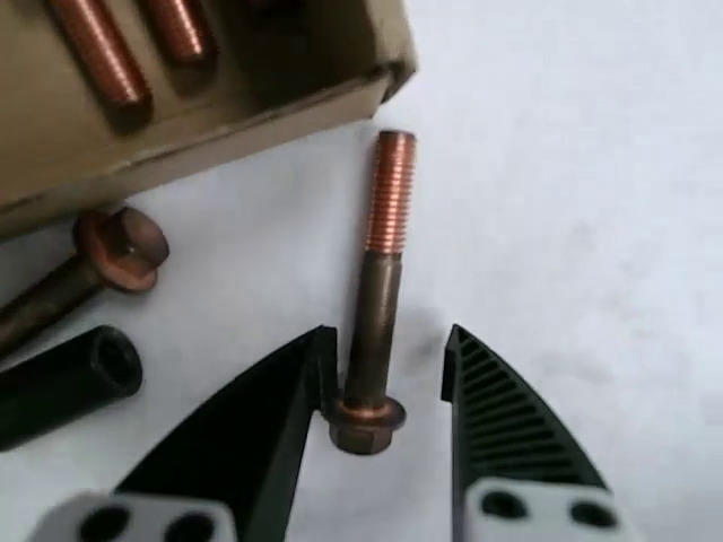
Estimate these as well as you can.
### How far off is the spot at pixel x=87, y=386 from whoever took this picture?
5.0 inches.

### What's the as-the-crow-flies distance from the bolt at x=381, y=272 to the spot at pixel x=618, y=326?
2.6 inches.

### Is the bolt at x=381, y=272 less than 9 inches away from where the picture was taken? (Y/N)
Y.

